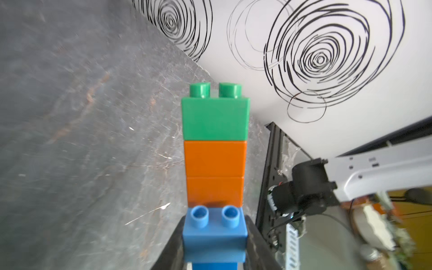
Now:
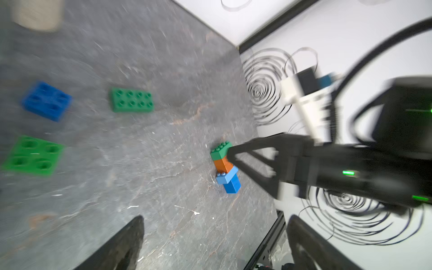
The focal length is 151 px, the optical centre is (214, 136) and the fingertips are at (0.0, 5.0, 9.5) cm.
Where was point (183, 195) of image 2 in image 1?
[133, 204]
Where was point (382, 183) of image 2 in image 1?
out of view
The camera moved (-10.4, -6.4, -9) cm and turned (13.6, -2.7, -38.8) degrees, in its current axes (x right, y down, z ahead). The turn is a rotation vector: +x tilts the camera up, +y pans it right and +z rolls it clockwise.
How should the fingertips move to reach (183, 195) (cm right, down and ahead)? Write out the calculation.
Match in image 1: (133, 204)
Lens distortion: small
Without the rotation = (133, 204) rotated by (-13.6, 2.7, 38.8) degrees = (97, 175)
Parallax in x = 97 - 183 = -86 px
Pixels from centre = 97 - 214 = -117 px
Depth = (focal length * move right - pixels from centre * move ahead) / parallax = (151 * (-10.4) - (-117) * (-9)) / (-86) = (-1570.4 - 1053) / (-86) = -2623.4 / (-86) = 30.5 cm
Right of the camera ~ -6.2 cm
Down from the camera ~ 11.2 cm
Offset = (right, down, depth) - fingertips = (-6.2, 11.2, 30.5) - (0.0, 5.0, 9.5) = (-6.2, 6.2, 21.0) cm
Would closing now pinch that exact spot? no
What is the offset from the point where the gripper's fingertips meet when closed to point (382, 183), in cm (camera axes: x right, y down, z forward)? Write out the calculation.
Match in image 1: out of view, so can't triangulate
Depth ~ 15.5 cm
Right of the camera ~ 17.3 cm
Down from the camera ~ 4.5 cm
Offset = (right, down, depth) - fingertips = (17.3, 4.5, 15.5) - (0.0, 5.0, 9.5) = (17.3, -0.5, 6.0) cm
Would closing now pinch that exact spot? no
